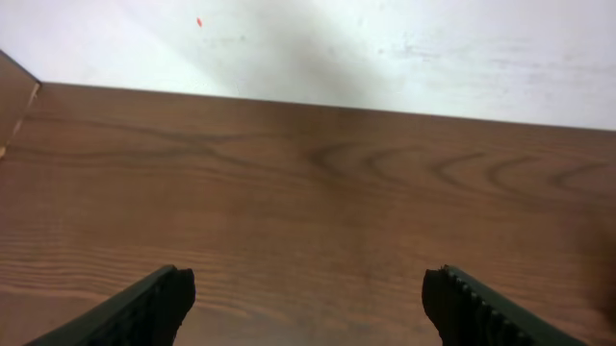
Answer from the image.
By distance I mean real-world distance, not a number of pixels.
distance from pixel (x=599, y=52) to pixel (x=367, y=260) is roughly 41cm
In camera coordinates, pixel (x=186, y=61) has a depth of 49cm.
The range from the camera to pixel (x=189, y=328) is 43cm.
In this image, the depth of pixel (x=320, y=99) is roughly 55cm.
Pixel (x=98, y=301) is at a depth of 44cm.
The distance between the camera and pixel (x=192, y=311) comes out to 44cm.
